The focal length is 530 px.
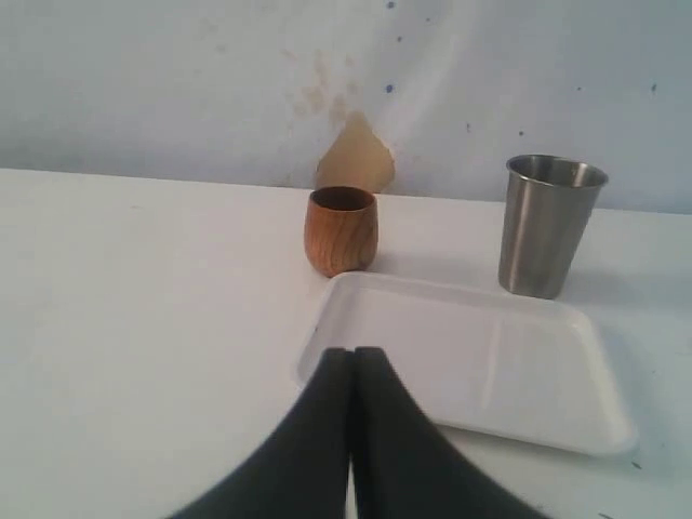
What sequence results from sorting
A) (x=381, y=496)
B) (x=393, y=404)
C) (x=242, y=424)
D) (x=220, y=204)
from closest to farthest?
1. (x=381, y=496)
2. (x=393, y=404)
3. (x=242, y=424)
4. (x=220, y=204)

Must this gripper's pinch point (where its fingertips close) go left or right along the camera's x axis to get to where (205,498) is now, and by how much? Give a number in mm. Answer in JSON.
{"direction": "left", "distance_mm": 18}

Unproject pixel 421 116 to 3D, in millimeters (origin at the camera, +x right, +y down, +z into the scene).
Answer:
(106, -166, 741)

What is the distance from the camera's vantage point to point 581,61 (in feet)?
2.282

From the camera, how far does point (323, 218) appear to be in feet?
1.642

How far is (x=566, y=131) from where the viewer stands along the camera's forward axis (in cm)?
74.0

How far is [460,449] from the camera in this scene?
351mm

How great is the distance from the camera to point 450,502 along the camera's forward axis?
6.2 cm

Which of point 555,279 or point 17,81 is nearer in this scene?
point 555,279

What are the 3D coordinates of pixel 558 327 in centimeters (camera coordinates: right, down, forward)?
(19.2, 8.2, 48.1)

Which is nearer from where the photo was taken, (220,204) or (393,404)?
(393,404)

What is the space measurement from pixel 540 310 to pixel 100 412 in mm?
372

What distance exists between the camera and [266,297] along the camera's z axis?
499 mm

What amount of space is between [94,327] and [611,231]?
23.92 inches

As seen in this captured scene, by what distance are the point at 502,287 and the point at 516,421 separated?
19.3 centimetres

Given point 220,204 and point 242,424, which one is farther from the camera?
point 220,204

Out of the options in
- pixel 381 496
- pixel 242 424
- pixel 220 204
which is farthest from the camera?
pixel 220 204

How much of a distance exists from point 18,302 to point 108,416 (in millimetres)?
180

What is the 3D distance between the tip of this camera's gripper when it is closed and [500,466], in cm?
26.5

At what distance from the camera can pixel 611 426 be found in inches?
14.62

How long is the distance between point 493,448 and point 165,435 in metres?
0.214

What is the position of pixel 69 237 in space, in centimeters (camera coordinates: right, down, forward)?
(-29.9, 0.2, 58.3)

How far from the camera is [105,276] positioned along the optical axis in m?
0.517

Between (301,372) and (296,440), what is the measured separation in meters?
0.333

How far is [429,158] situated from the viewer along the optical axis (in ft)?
2.526

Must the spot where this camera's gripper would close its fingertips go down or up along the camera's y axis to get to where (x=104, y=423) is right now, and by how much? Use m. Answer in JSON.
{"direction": "down", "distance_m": 0.092}

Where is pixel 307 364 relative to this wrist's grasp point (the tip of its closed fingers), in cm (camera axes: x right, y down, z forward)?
(-3.1, 6.8, 29.0)
